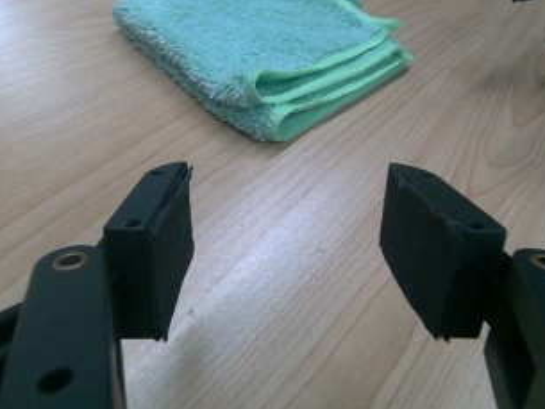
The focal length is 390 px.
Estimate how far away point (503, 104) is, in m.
0.232
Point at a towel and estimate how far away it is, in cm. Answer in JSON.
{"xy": [259, 56], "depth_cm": 20.5}
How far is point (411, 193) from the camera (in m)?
0.081
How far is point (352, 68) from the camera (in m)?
0.211
